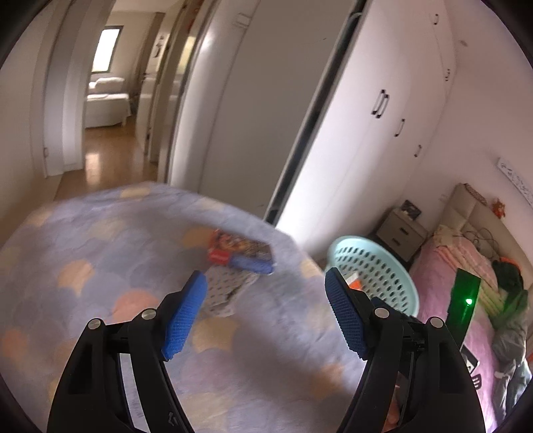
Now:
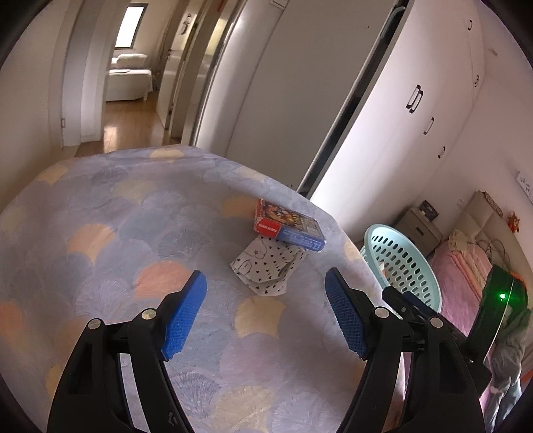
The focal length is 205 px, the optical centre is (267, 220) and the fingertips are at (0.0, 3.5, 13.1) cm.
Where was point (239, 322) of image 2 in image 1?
[196, 340]
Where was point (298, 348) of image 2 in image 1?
[251, 361]
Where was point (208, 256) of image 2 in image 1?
[170, 285]
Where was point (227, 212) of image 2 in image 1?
[187, 244]
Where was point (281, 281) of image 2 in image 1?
[230, 304]
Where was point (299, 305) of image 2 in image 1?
[252, 323]
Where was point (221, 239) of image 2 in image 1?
[182, 269]
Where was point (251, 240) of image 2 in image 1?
[208, 268]
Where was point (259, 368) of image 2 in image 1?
[216, 378]
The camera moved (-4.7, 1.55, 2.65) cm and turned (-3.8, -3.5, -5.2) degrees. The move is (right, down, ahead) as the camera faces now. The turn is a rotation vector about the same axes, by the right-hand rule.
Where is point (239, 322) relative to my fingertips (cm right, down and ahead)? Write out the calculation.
In image 1: (196, 340)
Lens distortion: too large to triangulate
Depth by eye ≈ 16.2 cm
Right of the camera ≈ -2.5 cm
Down from the camera ≈ 8.9 cm
From the fingertips = (right, down, depth) − fingertips = (-2.5, 8.9, 16.2) − (0.0, 3.5, 13.1) = (-2.5, 5.4, 3.1) cm
Would closing now pinch that exact spot? no
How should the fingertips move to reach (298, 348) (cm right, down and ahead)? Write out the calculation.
In image 1: (251, 361)
Lens distortion: too large to triangulate
Depth by eye ≈ 16.2 cm
Right of the camera ≈ 2.9 cm
Down from the camera ≈ 11.8 cm
From the fingertips = (right, down, depth) − fingertips = (2.9, 11.8, 16.2) − (0.0, 3.5, 13.1) = (2.9, 8.3, 3.1) cm
Would closing now pinch that exact spot? no
